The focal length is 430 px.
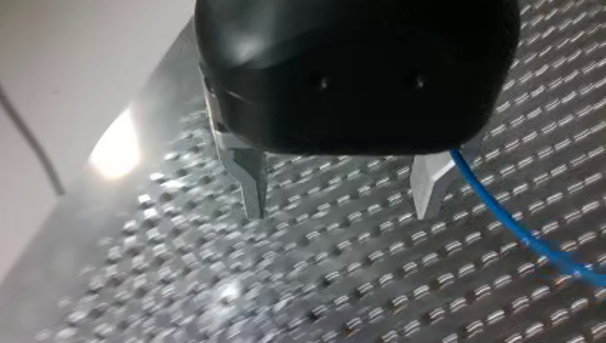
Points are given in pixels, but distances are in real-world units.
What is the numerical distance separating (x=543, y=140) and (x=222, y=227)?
208mm

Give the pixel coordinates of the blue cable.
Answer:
[512, 226]

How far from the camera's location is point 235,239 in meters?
0.270

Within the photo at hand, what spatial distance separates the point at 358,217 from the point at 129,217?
149 millimetres

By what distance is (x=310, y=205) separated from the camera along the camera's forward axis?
0.275 metres

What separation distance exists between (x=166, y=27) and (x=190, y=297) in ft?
0.819

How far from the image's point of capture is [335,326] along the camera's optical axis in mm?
239

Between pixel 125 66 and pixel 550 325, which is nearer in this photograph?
pixel 550 325

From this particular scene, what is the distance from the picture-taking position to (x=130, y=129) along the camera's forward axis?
322 mm

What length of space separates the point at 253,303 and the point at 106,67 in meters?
0.251

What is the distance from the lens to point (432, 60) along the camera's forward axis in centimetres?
7.4

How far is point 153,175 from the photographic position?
11.82 inches

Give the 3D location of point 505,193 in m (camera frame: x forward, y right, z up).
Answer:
(0.259, 0.117, -0.005)

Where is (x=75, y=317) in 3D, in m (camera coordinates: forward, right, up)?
(0.256, -0.136, -0.078)

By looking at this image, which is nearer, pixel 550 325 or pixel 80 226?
pixel 550 325

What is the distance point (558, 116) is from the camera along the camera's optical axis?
0.278m

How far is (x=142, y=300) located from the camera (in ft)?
0.842

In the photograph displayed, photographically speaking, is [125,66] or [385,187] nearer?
[385,187]
